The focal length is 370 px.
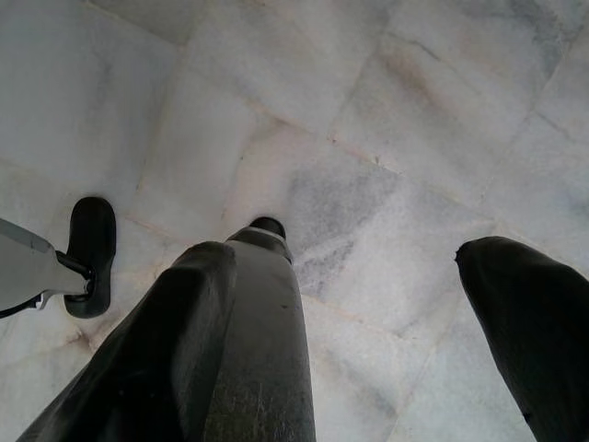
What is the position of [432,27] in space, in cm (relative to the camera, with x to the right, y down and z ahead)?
(22.0, -30.3, 59.5)

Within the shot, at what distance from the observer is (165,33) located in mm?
584

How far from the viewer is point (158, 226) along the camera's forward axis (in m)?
0.618

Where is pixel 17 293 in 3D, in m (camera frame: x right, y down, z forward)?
(-0.287, 0.081, 0.376)

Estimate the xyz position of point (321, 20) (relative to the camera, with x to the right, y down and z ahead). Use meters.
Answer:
(0.041, -0.312, 0.593)

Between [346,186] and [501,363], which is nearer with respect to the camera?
[501,363]

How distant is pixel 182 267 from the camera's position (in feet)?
0.260

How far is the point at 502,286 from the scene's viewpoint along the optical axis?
8.0cm

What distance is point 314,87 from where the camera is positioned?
60.2 centimetres

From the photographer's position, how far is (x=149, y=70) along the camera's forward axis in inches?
23.34

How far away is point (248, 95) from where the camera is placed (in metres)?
0.601

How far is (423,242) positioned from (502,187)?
0.161 meters

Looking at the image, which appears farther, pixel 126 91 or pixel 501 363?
pixel 126 91

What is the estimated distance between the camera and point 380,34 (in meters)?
0.596

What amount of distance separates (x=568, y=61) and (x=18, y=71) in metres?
0.885

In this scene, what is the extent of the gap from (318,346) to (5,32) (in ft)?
2.326

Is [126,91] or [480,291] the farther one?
[126,91]

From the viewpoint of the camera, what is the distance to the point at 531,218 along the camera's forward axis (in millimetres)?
625

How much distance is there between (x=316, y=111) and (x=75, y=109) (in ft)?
1.286

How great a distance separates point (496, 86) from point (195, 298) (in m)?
0.679

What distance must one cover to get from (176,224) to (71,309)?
209 millimetres
